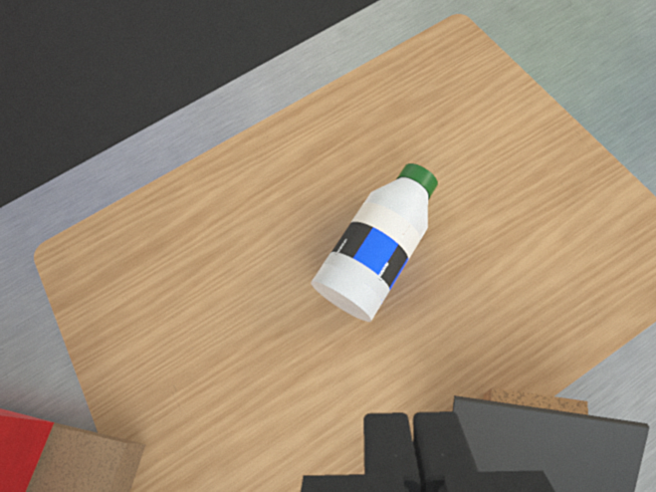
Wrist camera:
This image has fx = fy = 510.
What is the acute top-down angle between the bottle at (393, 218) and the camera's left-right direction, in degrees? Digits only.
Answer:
57
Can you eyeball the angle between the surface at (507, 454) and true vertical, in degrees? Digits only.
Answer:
52
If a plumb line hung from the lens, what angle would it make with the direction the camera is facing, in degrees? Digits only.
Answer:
23
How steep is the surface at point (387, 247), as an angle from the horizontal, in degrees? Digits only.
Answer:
31
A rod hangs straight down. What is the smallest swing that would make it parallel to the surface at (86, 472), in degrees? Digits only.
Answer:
90
